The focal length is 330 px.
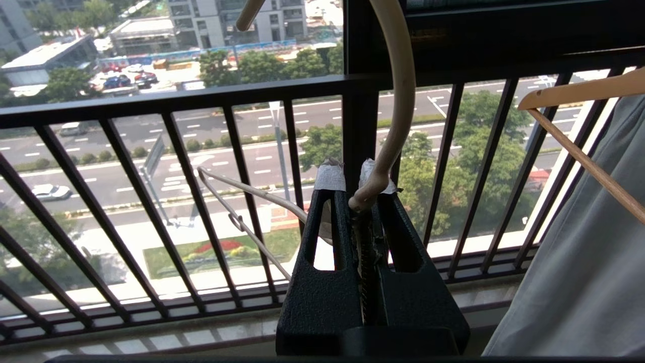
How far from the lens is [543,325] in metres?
0.587

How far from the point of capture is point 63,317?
3.871 feet

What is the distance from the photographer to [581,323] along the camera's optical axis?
501 millimetres

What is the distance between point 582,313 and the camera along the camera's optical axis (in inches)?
19.68

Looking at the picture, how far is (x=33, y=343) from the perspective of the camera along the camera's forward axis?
1.159 metres

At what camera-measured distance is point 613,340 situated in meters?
0.454

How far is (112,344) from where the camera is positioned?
1.241 m

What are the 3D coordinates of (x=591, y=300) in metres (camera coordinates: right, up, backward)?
(0.398, -0.178, -0.484)

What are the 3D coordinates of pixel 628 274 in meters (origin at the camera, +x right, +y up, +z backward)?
(0.401, -0.123, -0.429)

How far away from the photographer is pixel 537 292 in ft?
1.859

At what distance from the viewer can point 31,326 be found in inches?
45.67

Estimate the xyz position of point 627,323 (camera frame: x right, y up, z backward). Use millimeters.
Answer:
(406, -192, -436)
